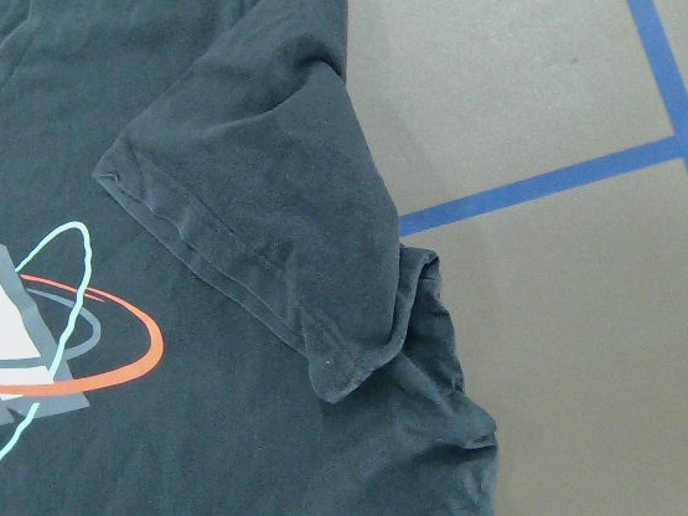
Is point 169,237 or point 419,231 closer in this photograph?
point 419,231

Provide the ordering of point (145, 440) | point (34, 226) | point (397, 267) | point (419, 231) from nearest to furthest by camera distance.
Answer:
point (397, 267), point (419, 231), point (145, 440), point (34, 226)

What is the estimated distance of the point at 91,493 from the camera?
0.300m

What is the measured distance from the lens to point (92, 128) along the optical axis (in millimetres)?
329

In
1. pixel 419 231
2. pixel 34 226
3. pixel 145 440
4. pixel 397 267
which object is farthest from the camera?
pixel 34 226

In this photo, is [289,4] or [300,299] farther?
[289,4]

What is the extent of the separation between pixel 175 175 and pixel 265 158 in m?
0.055

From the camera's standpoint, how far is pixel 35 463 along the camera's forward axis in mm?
312

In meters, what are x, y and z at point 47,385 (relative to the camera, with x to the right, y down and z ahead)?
(-0.167, 0.072, 0.317)

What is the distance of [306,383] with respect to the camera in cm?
27.8

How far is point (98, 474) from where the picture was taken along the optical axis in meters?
0.301

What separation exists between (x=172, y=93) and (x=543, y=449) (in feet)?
0.831

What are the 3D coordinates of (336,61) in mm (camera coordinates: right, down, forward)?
(-4, -97, 283)

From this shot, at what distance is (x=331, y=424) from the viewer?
27.1cm

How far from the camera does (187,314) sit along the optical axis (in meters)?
0.300

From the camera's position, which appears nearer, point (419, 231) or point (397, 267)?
point (397, 267)

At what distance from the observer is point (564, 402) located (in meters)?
0.251

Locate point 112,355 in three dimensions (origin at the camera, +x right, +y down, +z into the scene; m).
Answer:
(-0.127, 0.053, 0.309)

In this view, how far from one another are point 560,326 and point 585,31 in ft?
0.445

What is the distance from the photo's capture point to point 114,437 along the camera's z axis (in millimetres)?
301

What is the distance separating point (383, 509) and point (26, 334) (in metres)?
0.223

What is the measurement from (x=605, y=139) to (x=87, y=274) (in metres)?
0.275

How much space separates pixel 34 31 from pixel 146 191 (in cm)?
13.8
